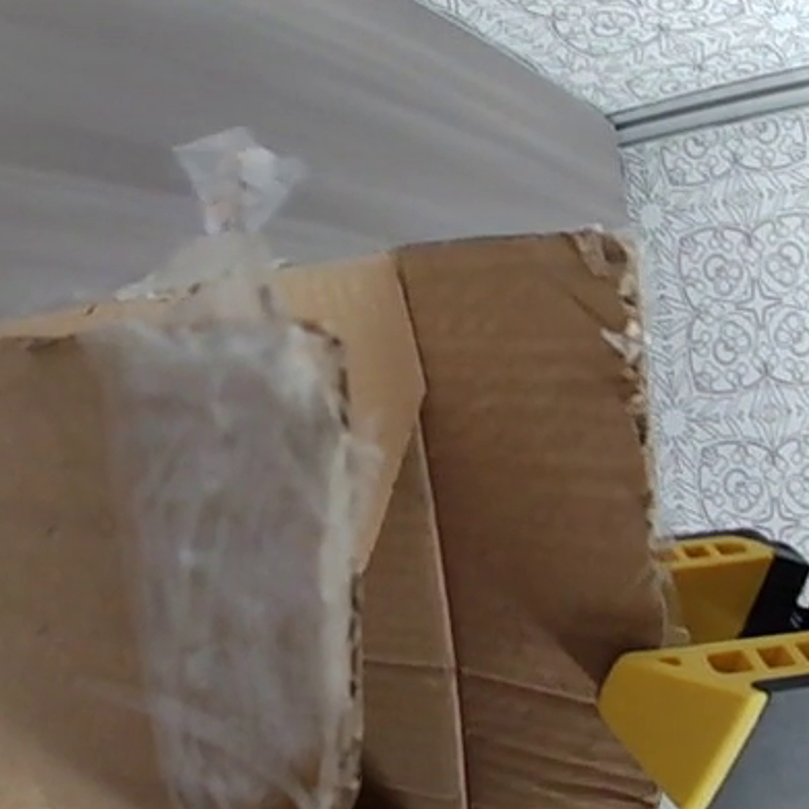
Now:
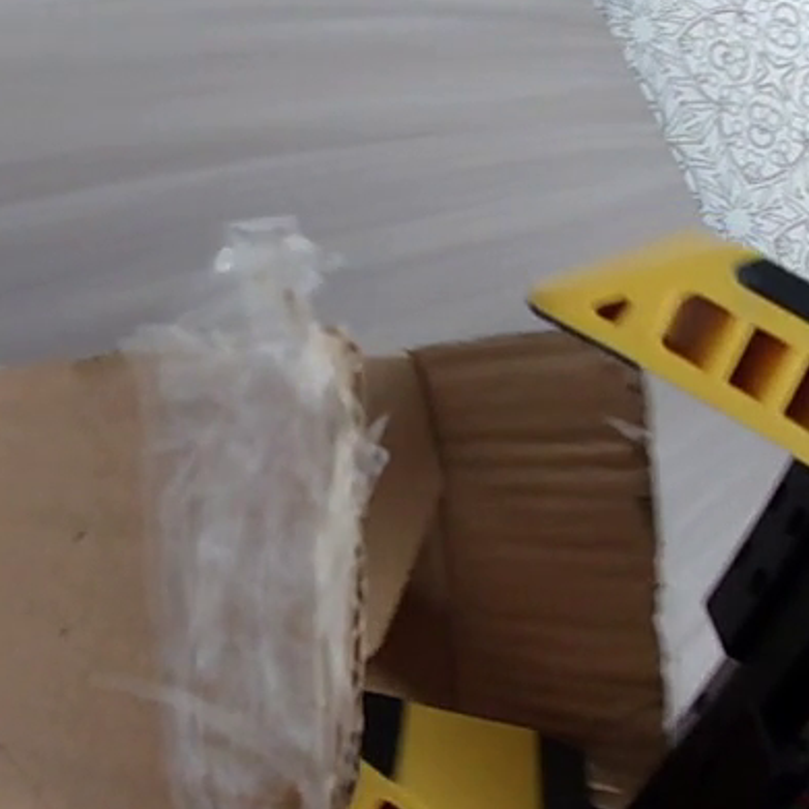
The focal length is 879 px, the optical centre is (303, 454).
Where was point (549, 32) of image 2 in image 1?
[579, 193]
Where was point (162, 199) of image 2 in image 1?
[230, 232]
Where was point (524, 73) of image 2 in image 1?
[549, 226]
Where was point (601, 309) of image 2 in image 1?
moved
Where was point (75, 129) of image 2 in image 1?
[176, 129]
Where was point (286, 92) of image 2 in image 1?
[360, 170]
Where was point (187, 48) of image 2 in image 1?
[292, 92]
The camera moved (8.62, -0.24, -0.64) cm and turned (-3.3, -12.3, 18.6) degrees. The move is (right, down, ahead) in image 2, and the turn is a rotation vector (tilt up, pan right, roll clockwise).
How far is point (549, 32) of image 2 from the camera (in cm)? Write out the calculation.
Match in image 1: (579, 193)
Lens distortion: too large to triangulate
Estimated depth ≈ 63.7 cm
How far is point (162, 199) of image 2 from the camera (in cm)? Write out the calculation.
Match in image 1: (230, 232)
Lens distortion: too large to triangulate
Estimated depth ≈ 41.9 cm
